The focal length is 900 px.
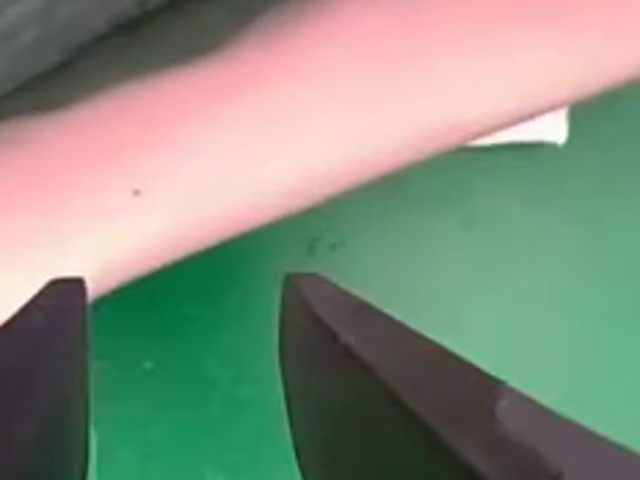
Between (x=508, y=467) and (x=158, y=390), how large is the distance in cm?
18.1

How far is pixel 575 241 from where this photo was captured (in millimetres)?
253

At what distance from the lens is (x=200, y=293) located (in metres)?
0.24

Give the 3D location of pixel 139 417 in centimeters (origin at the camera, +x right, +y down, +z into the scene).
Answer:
(-4.8, 4.7, 23.8)

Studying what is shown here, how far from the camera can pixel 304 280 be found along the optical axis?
0.347 ft

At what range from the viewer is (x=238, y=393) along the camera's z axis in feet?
0.79

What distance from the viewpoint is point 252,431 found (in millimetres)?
241

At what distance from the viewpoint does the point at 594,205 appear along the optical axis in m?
0.25

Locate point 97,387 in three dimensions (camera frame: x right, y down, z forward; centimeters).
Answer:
(-5.9, 4.0, 23.7)

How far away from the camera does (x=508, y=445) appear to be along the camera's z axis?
0.07 meters

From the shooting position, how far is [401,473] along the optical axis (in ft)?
0.27

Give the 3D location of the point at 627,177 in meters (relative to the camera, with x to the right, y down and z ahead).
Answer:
(0.077, -0.017, 0.255)

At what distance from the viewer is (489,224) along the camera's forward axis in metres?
0.25
